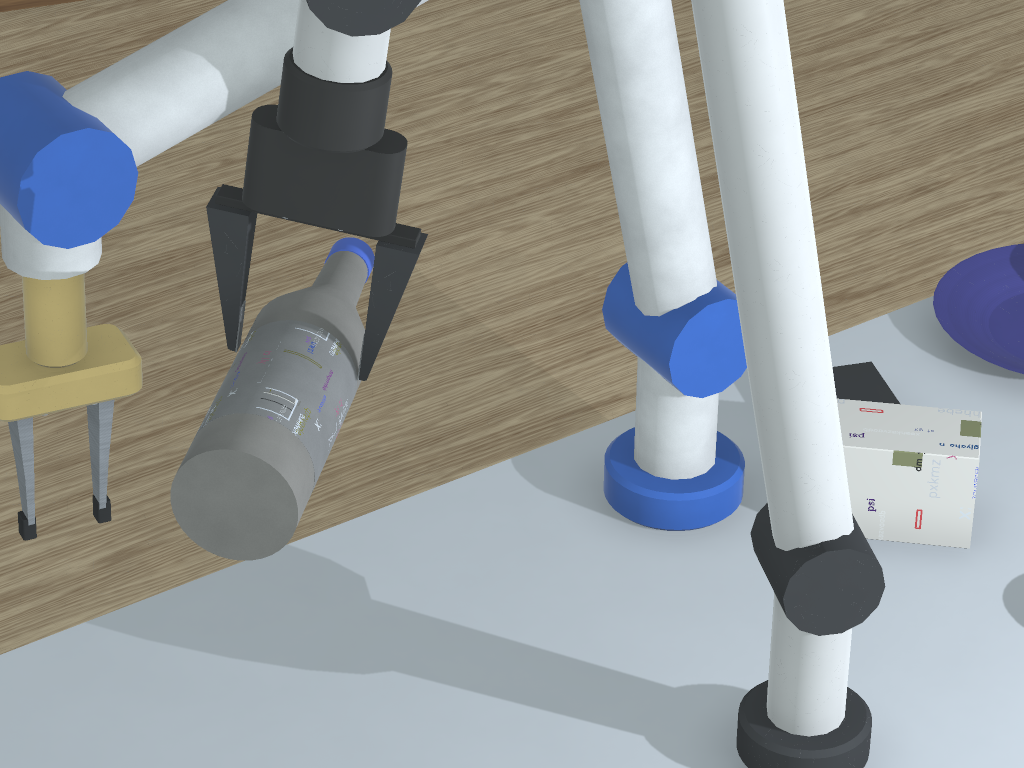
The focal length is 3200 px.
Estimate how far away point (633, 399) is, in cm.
386.5
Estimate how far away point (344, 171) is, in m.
1.873
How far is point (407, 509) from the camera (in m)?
2.469
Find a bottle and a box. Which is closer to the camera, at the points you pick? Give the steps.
Bottle: pixel (276, 415), depth: about 186.1 cm
Box: pixel (911, 471), depth: about 240.3 cm
Comparison: 186.1 < 240.3
Answer: bottle
